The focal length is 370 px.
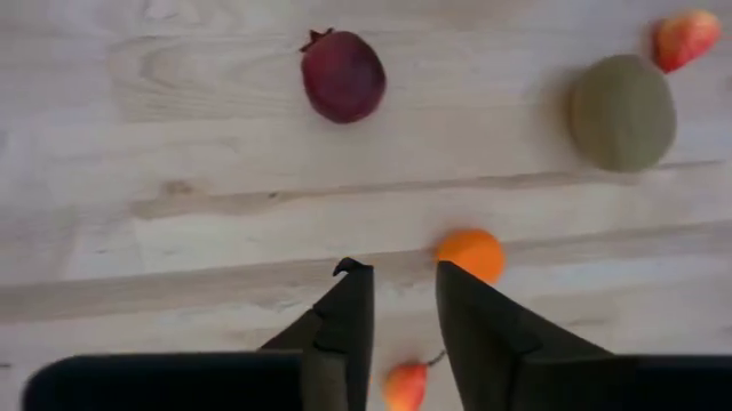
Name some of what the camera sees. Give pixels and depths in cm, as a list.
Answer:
- small orange fruit [469, 254]: 23.3 cm
- table [172, 148]: 22.2 cm

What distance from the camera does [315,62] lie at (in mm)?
190

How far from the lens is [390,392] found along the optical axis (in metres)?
0.256

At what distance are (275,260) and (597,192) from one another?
0.233 m

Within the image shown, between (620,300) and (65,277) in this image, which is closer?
(65,277)

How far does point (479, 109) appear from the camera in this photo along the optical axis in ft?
0.795

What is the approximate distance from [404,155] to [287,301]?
126 mm

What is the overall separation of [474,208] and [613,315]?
0.152 metres

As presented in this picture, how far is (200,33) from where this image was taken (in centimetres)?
21.2

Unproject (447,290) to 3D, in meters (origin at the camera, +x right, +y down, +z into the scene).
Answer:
(0.020, 0.021, 0.095)

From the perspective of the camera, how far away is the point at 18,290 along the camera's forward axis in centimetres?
22.6

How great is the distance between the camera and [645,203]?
0.895 ft

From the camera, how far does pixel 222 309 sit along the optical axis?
0.247 m

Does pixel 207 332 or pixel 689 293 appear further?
pixel 689 293

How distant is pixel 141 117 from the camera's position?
216 mm

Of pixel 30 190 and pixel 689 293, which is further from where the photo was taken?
pixel 689 293

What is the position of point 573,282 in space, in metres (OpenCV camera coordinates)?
(0.155, 0.056, 0.278)

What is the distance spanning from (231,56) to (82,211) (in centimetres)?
13.1
